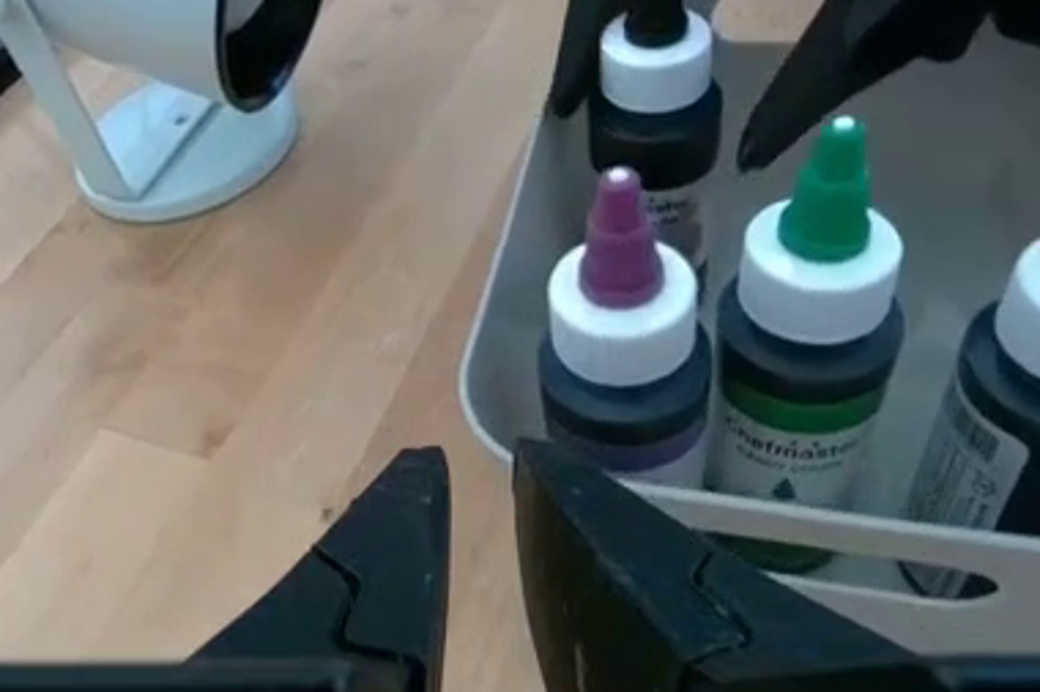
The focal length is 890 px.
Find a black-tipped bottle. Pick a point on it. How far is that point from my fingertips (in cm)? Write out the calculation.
Where the fingertips would meet: pixel (472, 464), depth: about 11.0 cm
Black-tipped bottle: pixel (658, 69), depth: about 21.3 cm
Forward = object depth - fingertip depth = 21.3 - 11.0 = 10.3 cm
Right of the fingertips: about 5.4 cm
Down from the fingertips: about -7.7 cm
Total distance = sqrt(forward^2 + right^2 + down^2) = sqrt(10.3^2 + 5.4^2 + (-7.7)^2) = 13.9 cm
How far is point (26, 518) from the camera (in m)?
0.285
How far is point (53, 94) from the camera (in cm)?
33.0
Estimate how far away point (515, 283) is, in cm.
20.8
